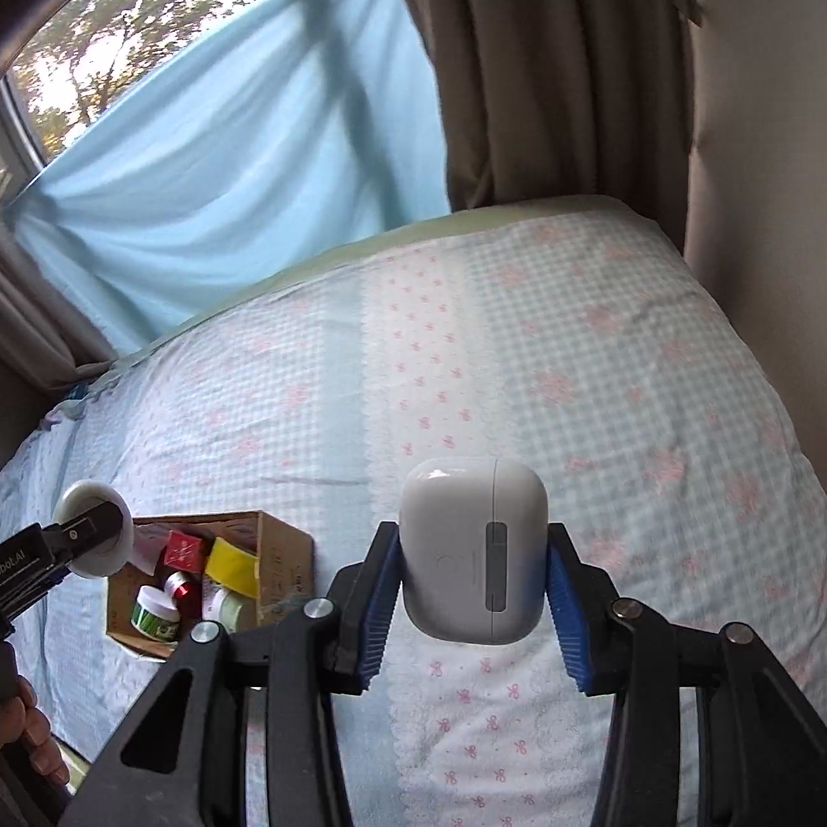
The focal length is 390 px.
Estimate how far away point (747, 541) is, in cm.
30.8
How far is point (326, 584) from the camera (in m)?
0.390
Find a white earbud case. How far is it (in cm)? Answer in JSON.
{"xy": [475, 551], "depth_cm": 10.0}
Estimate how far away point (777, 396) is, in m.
0.382
